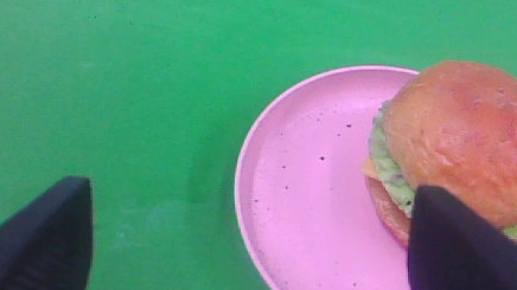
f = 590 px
To grasp the pink speckled plate at (321, 250), the jaws have to slide right.
To be level with the pink speckled plate at (321, 250), the gripper must still advance 213 mm.
The side of the gripper that the burger at (466, 130) is on is the right.
Counting only the direction the gripper points, the burger at (466, 130) is ahead of the jaw tips by 186 mm.
